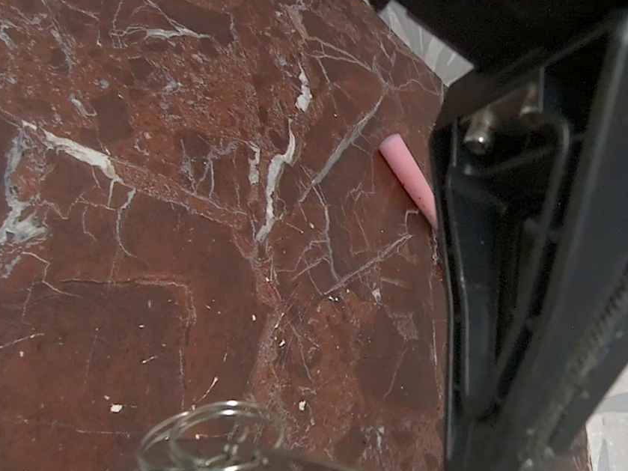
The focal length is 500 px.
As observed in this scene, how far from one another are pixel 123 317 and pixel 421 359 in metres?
0.243

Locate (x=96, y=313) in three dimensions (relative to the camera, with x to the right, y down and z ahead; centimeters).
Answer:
(-11.1, 4.0, 30.5)

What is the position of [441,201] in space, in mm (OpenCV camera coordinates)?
(30, -7, 116)

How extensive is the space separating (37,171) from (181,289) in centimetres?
9.4

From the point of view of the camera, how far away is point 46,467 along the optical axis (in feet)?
0.862

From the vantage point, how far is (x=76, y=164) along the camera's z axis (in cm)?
33.4

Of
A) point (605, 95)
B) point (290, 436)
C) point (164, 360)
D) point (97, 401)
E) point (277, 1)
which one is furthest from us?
point (277, 1)

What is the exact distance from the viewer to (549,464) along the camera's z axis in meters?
0.081

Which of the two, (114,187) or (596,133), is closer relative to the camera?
(596,133)

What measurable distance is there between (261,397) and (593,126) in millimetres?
299

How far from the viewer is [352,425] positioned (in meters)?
0.369

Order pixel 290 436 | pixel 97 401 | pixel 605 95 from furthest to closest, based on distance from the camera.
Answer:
1. pixel 290 436
2. pixel 97 401
3. pixel 605 95

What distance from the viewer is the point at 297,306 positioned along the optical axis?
1.260 ft

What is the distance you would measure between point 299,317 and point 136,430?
0.423 feet

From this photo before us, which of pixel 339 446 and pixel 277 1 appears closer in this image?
pixel 339 446

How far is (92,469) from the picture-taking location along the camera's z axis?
0.894 ft

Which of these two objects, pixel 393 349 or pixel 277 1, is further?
pixel 277 1

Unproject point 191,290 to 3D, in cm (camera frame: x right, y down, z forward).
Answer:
(-7.1, 3.3, 34.2)

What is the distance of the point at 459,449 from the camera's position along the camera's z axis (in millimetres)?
92

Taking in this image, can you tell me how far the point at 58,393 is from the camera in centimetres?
27.9

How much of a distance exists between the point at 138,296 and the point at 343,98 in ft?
0.963

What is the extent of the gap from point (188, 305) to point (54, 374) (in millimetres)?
77

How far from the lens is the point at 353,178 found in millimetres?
485
